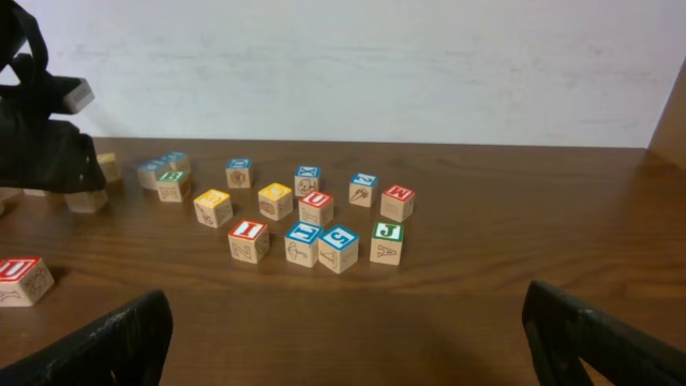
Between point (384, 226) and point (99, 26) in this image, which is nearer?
point (384, 226)

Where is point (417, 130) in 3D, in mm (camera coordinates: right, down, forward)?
(137, -108, 613)

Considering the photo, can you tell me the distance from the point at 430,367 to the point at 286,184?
30.2cm

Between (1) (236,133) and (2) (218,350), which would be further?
(1) (236,133)

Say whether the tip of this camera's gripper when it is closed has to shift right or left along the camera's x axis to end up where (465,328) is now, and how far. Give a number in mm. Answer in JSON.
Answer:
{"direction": "right", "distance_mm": 104}

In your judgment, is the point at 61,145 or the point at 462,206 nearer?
the point at 61,145

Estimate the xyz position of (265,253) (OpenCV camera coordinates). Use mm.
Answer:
(-77, 64, 360)

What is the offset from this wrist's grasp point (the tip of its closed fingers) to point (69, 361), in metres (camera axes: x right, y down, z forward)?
(-0.047, -0.005, -0.034)

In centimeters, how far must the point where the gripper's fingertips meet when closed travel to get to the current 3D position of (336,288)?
23.2

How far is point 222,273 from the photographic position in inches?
13.19

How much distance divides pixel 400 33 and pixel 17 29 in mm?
452

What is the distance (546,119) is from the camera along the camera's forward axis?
603 mm

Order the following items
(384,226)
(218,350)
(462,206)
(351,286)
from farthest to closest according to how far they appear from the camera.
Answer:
(462,206) → (384,226) → (351,286) → (218,350)

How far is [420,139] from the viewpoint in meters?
0.623

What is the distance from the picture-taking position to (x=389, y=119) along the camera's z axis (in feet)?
1.982

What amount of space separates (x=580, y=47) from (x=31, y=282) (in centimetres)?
75.9

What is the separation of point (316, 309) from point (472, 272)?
0.157m

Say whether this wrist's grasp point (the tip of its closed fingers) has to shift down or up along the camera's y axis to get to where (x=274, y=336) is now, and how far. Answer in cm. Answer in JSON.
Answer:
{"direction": "down", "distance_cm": 8.1}

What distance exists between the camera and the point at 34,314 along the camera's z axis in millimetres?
292

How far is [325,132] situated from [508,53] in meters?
0.323

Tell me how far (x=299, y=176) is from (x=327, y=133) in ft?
0.650

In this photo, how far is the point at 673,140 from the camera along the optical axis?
57.8 cm

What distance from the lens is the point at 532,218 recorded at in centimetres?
42.3

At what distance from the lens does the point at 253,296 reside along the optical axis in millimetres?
312

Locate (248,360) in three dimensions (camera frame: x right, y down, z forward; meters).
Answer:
(-0.069, 0.127, 0.259)

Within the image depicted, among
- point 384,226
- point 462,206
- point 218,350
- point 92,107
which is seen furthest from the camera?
point 92,107

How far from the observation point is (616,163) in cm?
55.8
